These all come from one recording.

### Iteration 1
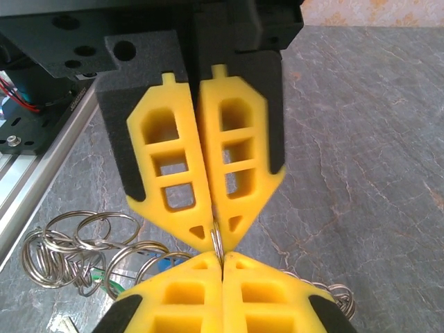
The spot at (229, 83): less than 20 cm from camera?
Yes.
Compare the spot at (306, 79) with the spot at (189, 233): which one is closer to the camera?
The spot at (189, 233).

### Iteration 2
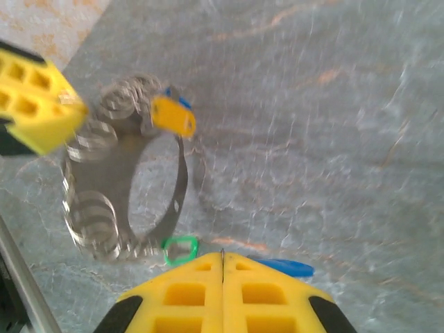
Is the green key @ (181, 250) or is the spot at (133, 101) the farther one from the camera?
The green key @ (181, 250).
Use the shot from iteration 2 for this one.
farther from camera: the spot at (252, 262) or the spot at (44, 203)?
The spot at (44, 203).
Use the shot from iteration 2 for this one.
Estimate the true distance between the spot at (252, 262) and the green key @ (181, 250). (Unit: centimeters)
18.5 cm.
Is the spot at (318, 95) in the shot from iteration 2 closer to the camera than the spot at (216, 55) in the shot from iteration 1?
No.
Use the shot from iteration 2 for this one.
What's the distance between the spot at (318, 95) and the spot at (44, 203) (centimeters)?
40.9 cm.
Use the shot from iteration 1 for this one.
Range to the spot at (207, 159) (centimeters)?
9.1 cm.
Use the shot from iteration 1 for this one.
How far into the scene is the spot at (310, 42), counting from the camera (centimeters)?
46.7 cm.
